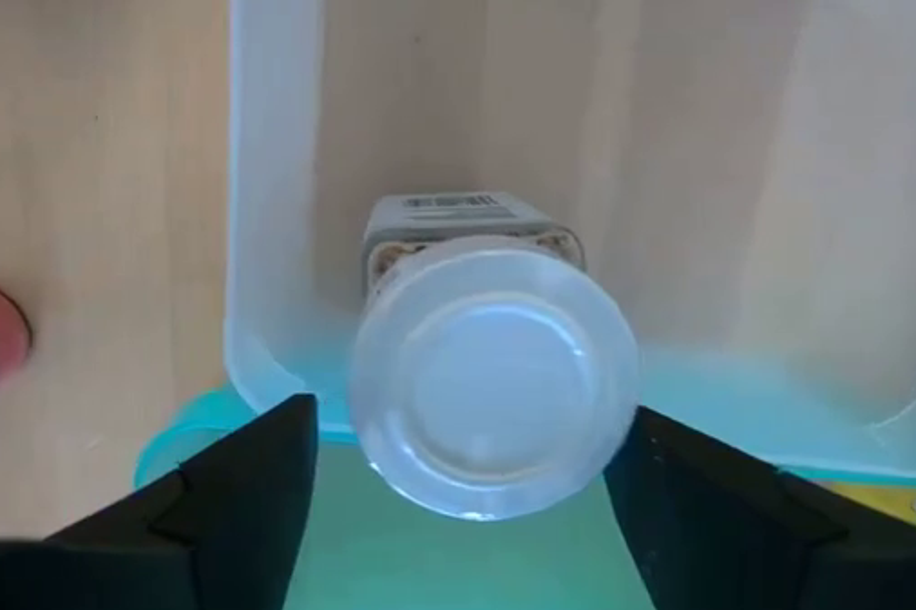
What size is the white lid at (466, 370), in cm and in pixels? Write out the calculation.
True size ≈ 4.4 cm
Edges: (360, 328), (625, 434)
Apparent size = √((625 − 360)² + (434 − 328)²) = 285 px
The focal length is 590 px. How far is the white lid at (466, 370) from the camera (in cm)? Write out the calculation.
Distance = focal length × true size ÷ apparent size = 590 × 4.4 ÷ 285 = 9.1 cm
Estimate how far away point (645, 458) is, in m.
0.088
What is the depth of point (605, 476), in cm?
10.1
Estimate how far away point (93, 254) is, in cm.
19.1
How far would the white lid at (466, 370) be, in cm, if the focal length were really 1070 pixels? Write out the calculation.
Distance = focal length × true size ÷ apparent size = 1070 × 4.4 ÷ 285 = 16.5 cm
